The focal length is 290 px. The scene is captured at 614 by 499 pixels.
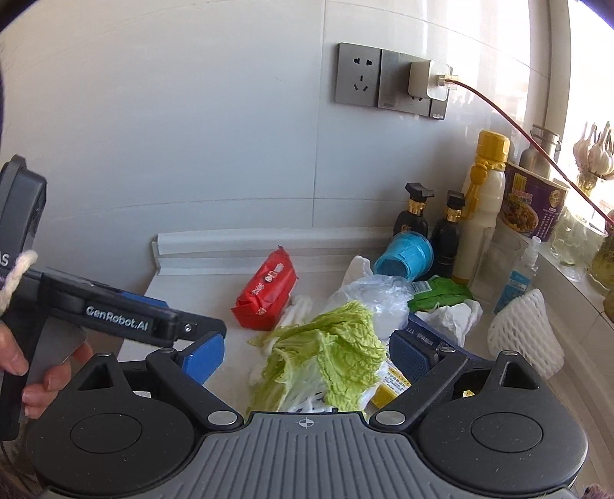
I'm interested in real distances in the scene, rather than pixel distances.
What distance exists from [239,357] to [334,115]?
0.340 metres

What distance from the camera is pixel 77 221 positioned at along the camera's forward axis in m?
0.381

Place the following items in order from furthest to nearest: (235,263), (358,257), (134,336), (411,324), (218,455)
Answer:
(235,263) → (358,257) → (411,324) → (134,336) → (218,455)

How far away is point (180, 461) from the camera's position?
0.041 metres

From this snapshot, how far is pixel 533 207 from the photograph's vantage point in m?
0.348

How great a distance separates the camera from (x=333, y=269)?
1.543 feet

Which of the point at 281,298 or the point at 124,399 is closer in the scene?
the point at 124,399

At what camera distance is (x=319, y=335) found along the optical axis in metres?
0.188

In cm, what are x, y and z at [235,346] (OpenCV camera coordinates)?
(-8.5, 9.3, 32.6)

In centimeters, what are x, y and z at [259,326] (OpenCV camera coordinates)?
(-6.0, 7.3, 34.8)

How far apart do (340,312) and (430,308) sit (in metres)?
0.203

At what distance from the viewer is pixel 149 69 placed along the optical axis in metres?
0.278

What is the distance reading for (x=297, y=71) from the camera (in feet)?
1.036

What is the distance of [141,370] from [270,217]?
14.77 inches

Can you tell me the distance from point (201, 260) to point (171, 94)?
26.2 centimetres

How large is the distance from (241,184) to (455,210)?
31.8 centimetres

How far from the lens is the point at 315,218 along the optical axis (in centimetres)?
44.6

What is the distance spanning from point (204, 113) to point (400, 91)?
0.276 metres

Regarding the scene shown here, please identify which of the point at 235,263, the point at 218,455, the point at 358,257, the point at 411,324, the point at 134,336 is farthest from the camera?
the point at 235,263

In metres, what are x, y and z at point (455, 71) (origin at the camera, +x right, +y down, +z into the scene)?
(0.230, -0.305, 0.322)

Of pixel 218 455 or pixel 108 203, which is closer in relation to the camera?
pixel 218 455

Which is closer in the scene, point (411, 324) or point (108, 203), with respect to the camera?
point (411, 324)

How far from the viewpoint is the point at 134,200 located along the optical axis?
0.384m
